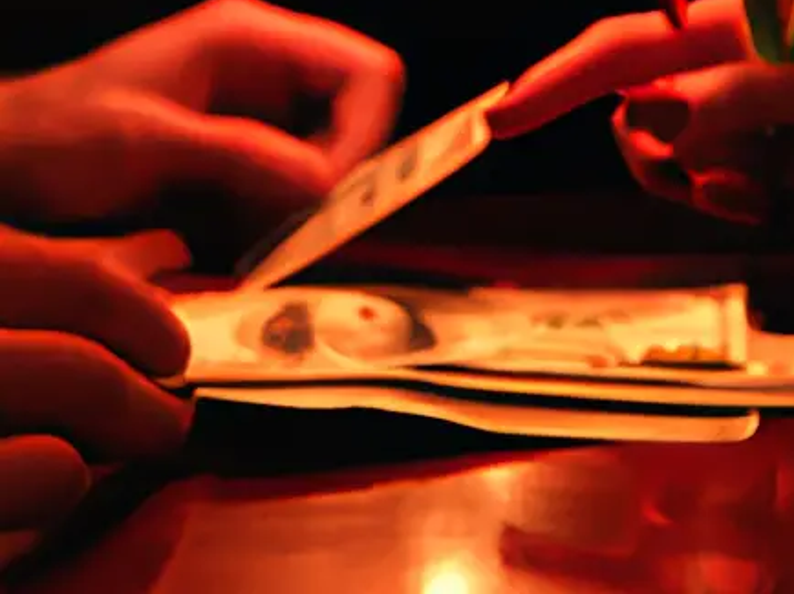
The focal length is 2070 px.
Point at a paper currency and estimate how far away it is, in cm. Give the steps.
Location: (381, 189)
Opposite edges: (244, 289), (507, 88)
Size in pixels = √((507 - 244)² + (289 - 88)²) = 331 px
Actual size ≈ 7.9 cm
Distance = focal length · actual size / size in pixels = 2070 · 7.9 / 331 = 49.4 cm
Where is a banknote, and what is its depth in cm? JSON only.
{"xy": [516, 346], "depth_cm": 45.4}
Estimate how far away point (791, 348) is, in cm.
46.6
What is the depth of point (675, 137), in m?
0.504
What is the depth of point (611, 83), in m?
0.538
